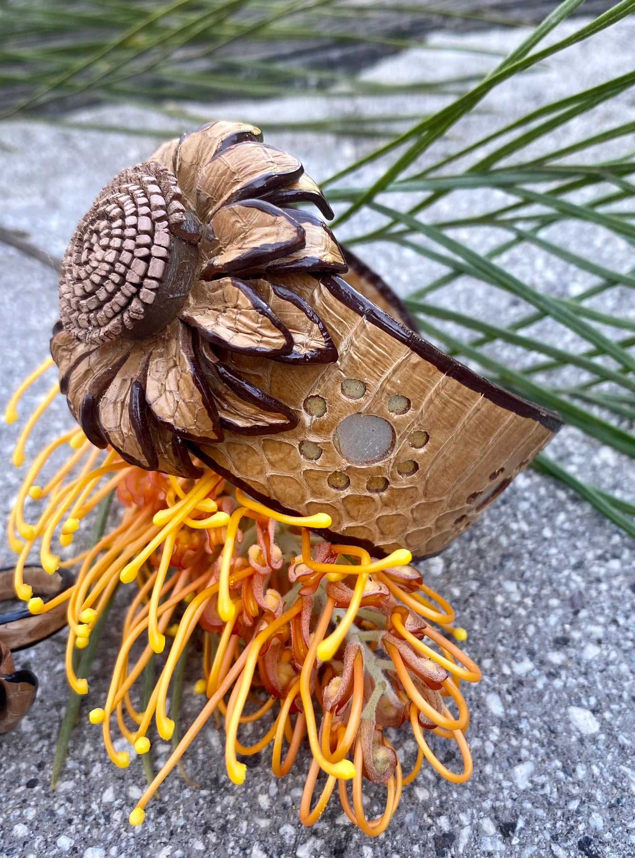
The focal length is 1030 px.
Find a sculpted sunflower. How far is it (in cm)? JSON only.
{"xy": [190, 294], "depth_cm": 19.3}
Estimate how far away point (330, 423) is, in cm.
19.3
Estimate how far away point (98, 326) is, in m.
0.194
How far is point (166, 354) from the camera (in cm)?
19.3
